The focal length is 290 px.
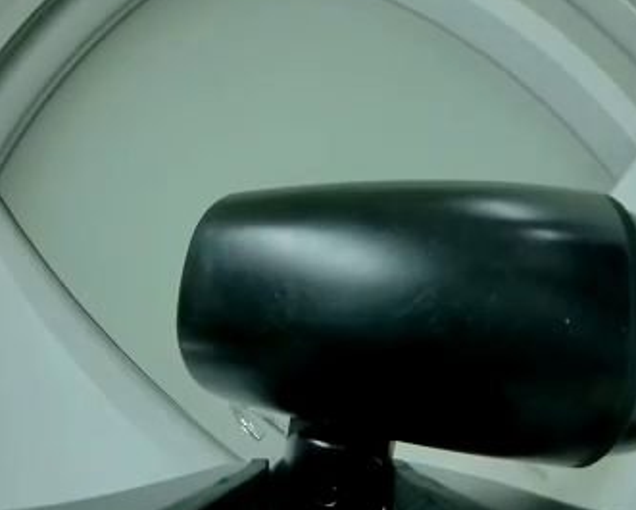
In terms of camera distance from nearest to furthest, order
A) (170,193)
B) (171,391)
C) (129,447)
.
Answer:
(129,447), (171,391), (170,193)

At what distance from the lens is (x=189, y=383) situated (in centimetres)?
69.1

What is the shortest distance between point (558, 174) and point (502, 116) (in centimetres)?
26.5

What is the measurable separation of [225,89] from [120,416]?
0.997 meters

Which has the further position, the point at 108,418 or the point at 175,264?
the point at 175,264

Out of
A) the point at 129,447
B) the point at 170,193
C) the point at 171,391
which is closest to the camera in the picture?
the point at 129,447

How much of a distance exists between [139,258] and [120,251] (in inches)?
3.17

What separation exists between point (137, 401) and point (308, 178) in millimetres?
764

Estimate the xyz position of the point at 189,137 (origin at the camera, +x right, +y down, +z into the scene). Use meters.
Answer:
(-0.397, -0.376, 0.869)

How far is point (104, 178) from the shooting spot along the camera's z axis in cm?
85.7

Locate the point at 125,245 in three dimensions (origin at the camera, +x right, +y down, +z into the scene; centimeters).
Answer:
(-57.4, -4.8, 79.6)

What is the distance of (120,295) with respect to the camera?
76.0cm

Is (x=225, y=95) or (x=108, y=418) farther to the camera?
(x=225, y=95)

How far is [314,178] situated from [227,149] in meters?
0.277

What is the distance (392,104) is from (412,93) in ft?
0.282

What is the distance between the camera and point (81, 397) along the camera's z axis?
20.92 inches

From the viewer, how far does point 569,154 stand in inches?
32.85

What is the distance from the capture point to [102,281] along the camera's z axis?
774 mm

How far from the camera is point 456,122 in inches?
33.72

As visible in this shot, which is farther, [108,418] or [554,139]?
[554,139]

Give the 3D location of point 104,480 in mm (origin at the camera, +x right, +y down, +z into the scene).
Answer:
(-515, 499, 461)

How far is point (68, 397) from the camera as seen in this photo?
526mm

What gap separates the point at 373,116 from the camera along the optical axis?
0.863 m
